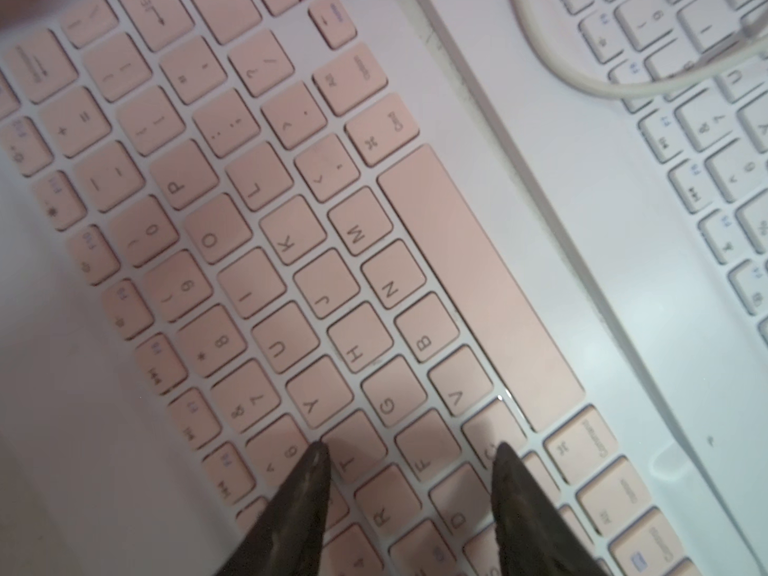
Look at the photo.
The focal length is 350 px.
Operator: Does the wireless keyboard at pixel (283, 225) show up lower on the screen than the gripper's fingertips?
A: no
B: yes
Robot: A
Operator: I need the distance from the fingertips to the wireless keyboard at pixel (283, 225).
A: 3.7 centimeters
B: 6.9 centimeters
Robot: B
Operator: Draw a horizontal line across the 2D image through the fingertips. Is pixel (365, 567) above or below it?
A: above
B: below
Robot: B
